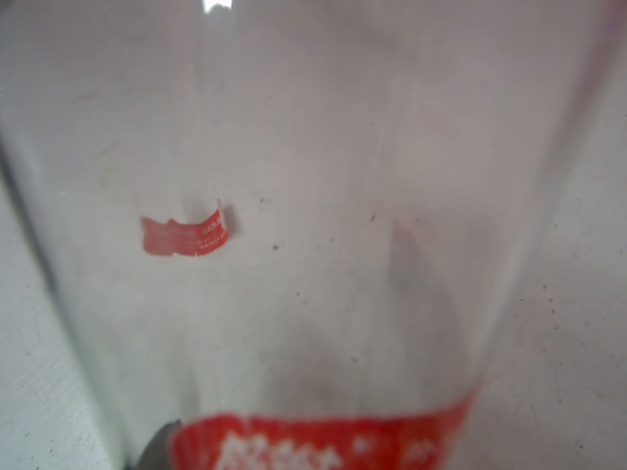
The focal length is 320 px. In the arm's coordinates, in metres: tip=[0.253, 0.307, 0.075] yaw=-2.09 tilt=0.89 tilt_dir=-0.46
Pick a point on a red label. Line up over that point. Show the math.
Red label: at (187, 243)
Going straight down, the gripper lands at: (287, 428)
Offset right in the image ≈ -0.053 m
Offset up in the image ≈ 0.085 m
Image right, in the arm's axes = (cos(yaw), sin(yaw)) = (cos(-2.09), sin(-2.09)) = (-0.496, -0.868)
Image up, in the arm's axes = (-sin(yaw), cos(yaw)) = (0.868, -0.496)
Move = offset right * image right + offset up * image up = -0.053 * (-0.496, -0.868) + 0.085 * (0.868, -0.496) = (0.100, 0.004) m
Goal = tip + move = (0.253, 0.307) + (0.100, 0.004) = (0.353, 0.311) m
Distance to move = sqrt(0.100^2 + 0.004^2) = 0.100 m
Lined up already (within 0.02 m)? 0.100 >= 0.02, so no
